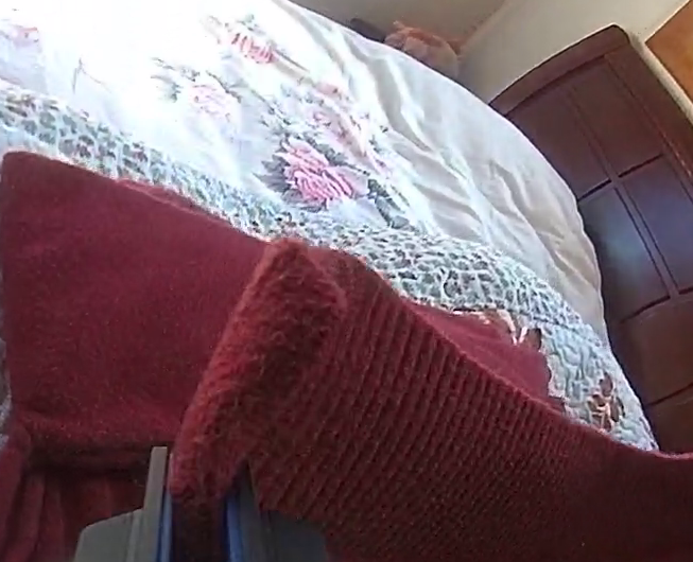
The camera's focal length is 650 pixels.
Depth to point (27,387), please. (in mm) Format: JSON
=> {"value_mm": 259}
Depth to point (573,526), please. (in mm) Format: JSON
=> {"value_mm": 188}
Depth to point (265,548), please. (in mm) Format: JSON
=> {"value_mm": 89}
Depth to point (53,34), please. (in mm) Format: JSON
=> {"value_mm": 776}
